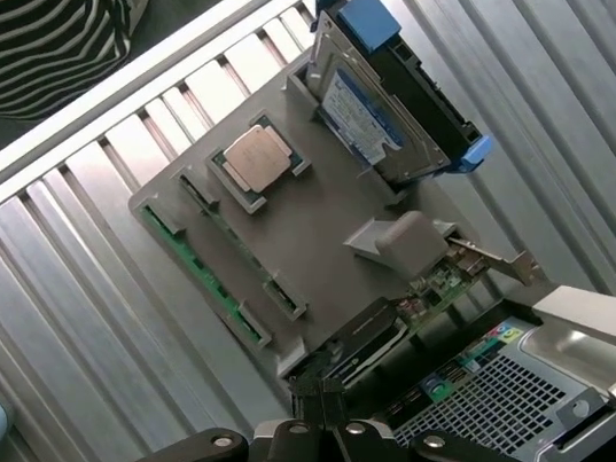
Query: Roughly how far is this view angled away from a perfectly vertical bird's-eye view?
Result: 4°
